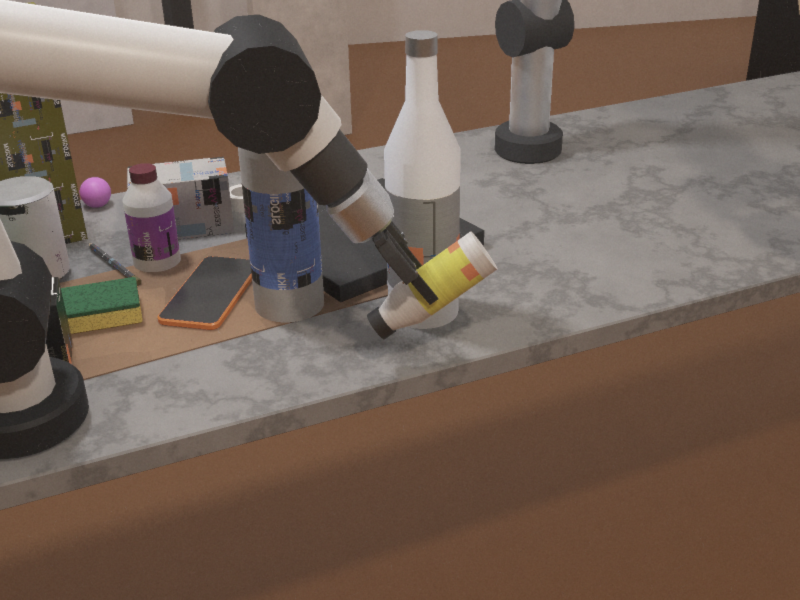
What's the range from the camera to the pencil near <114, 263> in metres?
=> about 1.17 m
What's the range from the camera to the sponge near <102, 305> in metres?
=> about 1.05 m
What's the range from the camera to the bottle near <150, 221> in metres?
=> about 1.13 m
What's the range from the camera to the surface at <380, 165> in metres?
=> about 1.43 m
